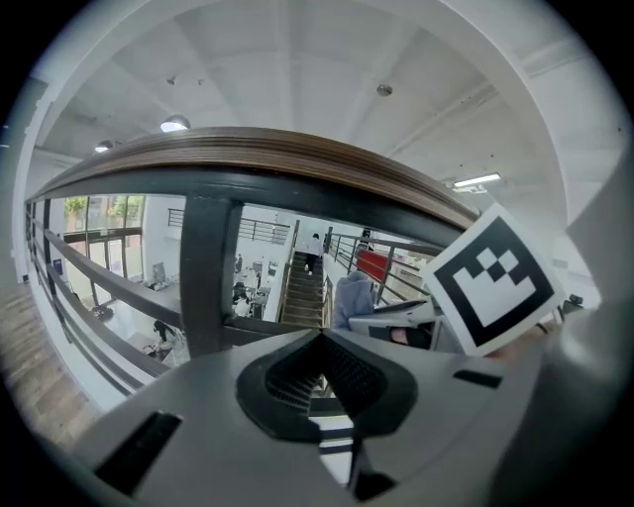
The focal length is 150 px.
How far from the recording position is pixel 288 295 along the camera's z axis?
4584mm

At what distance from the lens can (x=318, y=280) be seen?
5271 millimetres

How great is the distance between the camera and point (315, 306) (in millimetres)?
4530

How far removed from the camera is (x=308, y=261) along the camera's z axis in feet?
18.682

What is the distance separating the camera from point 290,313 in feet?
13.712

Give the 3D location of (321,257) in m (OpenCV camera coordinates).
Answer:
(0.078, 0.144, 6.253)

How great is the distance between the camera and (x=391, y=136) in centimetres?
280.6

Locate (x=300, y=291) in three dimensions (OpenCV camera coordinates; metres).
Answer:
(-0.620, 1.218, 4.794)

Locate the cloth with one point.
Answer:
(353, 297)

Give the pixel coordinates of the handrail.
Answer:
[278, 154]

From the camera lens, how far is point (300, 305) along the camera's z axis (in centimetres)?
443.7

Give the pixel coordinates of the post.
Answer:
[204, 266]

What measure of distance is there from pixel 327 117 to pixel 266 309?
170.76 inches

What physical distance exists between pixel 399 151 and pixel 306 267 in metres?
4.709

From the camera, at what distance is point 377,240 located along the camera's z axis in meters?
2.241
